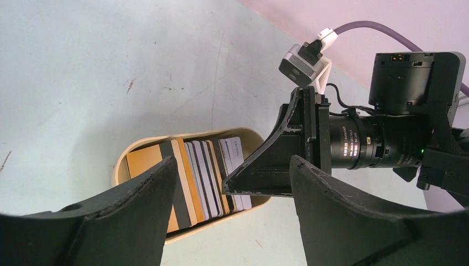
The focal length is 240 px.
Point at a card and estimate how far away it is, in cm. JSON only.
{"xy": [204, 200], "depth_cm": 25.3}
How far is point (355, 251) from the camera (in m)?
0.07
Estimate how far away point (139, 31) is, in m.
0.32
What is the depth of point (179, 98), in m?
0.32
